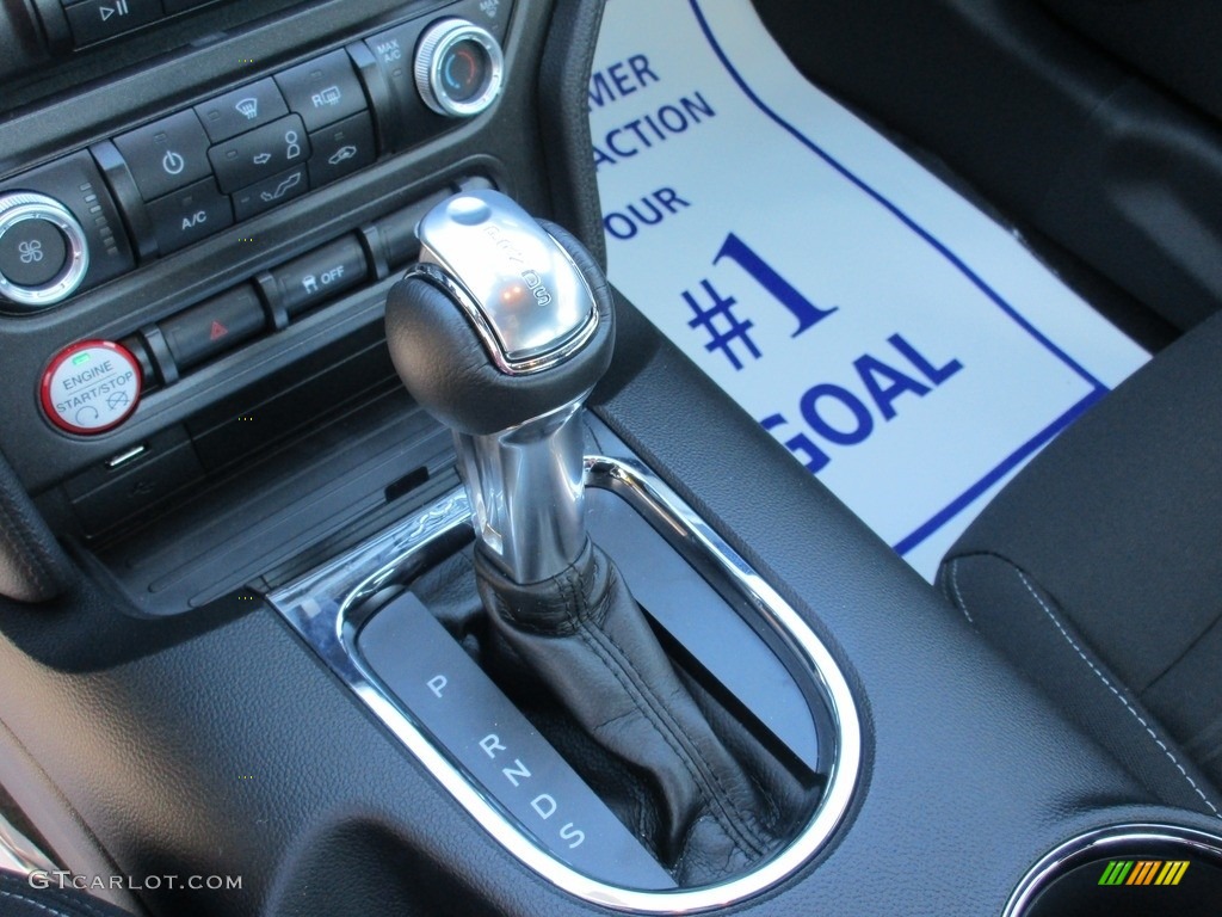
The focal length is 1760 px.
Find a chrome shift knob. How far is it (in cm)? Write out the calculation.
Position in the image: (507, 367)
Edge pixels: (477, 191), (541, 579)
Size in pixels = √((541 − 477)² + (579 − 191)²) = 393 px
Actual size ≈ 9.7 cm
Distance = focal length × actual size ÷ size in pixels = 1760 × 9.7 ÷ 393 = 43.4 cm
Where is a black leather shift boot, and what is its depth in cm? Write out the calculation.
Position in the image: (643, 717)
Edge pixels: (476, 551), (760, 859)
Size in pixels = √((760 − 476)² + (859 − 551)²) = 419 px
Actual size ≈ 12.2 cm
Distance = focal length × actual size ÷ size in pixels = 1760 × 12.2 ÷ 419 = 51.2 cm
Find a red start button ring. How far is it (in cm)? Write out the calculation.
Position in the image: (91, 388)
Edge pixels: (45, 411), (139, 363)
Size in pixels = √((139 − 45)² + (411 − 363)²) = 106 px
Actual size ≈ 3.0 cm
Distance = focal length × actual size ÷ size in pixels = 1760 × 3.0 ÷ 106 = 49.8 cm
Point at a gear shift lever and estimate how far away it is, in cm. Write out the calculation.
Position in the image: (528, 514)
Edge pixels: (440, 205), (704, 880)
Size in pixels = √((704 − 440)² + (880 − 205)²) = 725 px
Actual size ≈ 19.9 cm
Distance = focal length × actual size ÷ size in pixels = 1760 × 19.9 ÷ 725 = 48.3 cm
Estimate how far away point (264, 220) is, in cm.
52.0
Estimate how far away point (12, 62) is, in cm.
45.6
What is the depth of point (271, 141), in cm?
50.3
